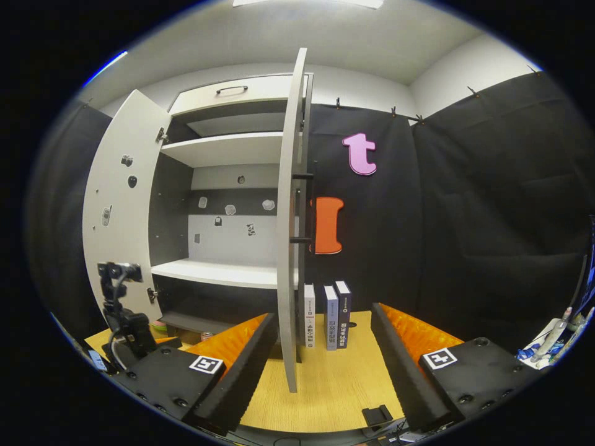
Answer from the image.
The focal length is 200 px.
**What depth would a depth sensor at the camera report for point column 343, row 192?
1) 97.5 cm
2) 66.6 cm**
1

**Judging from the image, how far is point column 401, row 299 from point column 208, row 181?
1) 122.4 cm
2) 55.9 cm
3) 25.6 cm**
1

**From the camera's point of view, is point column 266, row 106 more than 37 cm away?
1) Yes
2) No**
1

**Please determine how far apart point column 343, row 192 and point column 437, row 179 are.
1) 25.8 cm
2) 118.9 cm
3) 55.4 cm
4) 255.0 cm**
3

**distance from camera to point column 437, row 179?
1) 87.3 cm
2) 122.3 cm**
1

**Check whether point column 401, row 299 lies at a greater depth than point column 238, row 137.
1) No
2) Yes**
2

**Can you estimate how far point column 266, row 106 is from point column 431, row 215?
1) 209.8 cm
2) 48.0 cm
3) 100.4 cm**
3

